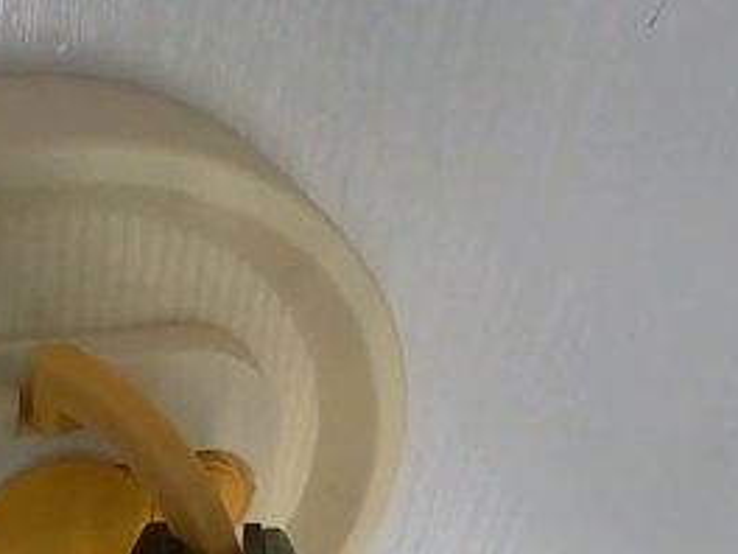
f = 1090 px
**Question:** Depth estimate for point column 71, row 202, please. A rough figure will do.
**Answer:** About 13 cm.

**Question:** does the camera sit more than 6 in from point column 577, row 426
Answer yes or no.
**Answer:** Yes.

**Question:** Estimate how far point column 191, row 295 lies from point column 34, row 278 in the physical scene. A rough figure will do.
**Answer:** About 2 cm.

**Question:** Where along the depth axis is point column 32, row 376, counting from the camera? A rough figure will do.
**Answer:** About 13 cm.

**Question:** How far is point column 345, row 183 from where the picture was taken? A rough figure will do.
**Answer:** About 17 cm.

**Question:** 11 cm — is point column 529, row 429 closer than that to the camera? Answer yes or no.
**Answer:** No.

